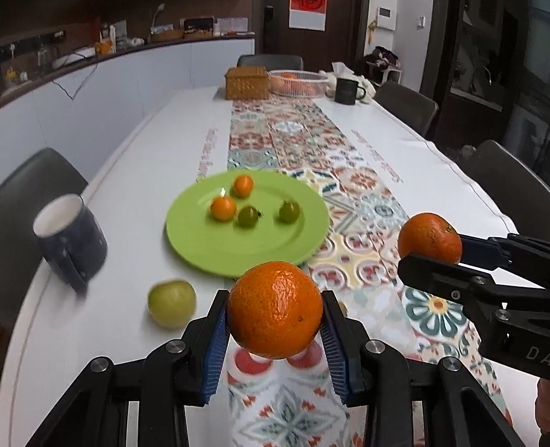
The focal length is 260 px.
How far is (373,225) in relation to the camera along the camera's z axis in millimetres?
373

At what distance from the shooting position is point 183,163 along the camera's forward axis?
0.498m

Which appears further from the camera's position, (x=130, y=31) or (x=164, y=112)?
(x=130, y=31)

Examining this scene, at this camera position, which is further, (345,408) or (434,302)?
(434,302)

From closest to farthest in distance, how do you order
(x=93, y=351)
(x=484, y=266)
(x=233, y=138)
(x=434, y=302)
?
(x=484, y=266)
(x=93, y=351)
(x=434, y=302)
(x=233, y=138)

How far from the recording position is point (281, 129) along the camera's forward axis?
25.47 inches

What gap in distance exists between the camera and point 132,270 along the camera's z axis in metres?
0.291

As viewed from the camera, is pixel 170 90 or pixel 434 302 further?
pixel 170 90

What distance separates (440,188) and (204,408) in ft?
1.825

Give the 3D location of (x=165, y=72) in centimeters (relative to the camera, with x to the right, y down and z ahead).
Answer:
(-81.2, -112.9, 161.4)

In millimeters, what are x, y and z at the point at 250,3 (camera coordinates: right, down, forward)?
(-194, -1755, 1560)

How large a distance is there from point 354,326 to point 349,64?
2619mm

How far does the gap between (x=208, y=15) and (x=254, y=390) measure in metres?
2.332

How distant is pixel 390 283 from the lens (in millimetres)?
292

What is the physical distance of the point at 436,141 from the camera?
6.017 ft

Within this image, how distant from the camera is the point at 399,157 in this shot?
0.571 meters

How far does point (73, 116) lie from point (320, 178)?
1178 mm

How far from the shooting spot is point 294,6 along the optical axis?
1736 millimetres

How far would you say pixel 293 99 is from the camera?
0.905 m

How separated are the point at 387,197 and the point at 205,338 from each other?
42.4 centimetres

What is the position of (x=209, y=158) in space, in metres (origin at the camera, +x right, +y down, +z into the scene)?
(-0.133, -0.133, 0.515)

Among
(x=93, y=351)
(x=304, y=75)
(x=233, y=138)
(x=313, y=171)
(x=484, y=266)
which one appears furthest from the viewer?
(x=304, y=75)

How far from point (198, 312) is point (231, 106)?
735mm
